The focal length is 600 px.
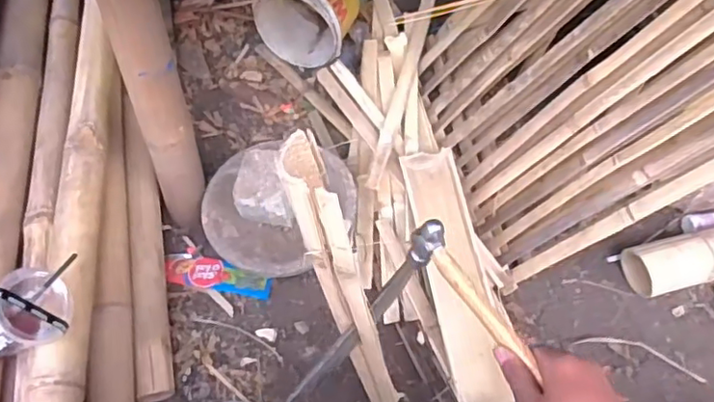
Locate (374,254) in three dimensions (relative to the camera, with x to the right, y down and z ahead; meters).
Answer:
(0.027, 0.086, 0.973)

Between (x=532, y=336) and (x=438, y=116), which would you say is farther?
(x=438, y=116)

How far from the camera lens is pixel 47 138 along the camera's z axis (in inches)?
36.26

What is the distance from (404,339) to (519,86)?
0.431m

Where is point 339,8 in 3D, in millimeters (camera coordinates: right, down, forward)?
(-33, -361, 1114)

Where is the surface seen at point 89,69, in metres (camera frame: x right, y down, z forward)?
(-0.443, -0.217, 0.968)

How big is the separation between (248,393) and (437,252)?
44.0 centimetres

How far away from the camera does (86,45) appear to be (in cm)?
99.3

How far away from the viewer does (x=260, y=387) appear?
880 mm

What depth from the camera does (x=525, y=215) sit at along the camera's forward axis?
36.90 inches

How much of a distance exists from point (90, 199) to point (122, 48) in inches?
9.36

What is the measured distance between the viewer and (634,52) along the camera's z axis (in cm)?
81.0

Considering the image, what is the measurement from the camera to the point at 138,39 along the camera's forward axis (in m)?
0.724

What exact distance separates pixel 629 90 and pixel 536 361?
451 mm

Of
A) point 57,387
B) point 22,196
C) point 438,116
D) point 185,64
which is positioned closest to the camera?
point 57,387

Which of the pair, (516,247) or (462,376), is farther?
(516,247)

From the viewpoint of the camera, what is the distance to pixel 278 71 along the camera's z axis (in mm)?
1193

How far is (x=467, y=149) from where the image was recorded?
1.051m

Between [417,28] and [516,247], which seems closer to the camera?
[516,247]

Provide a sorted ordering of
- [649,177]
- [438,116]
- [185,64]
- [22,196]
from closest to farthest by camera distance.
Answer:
[649,177], [22,196], [438,116], [185,64]

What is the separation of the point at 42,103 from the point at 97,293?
13.93 inches

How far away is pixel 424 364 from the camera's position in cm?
89.0

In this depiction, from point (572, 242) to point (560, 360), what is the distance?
15.22 inches
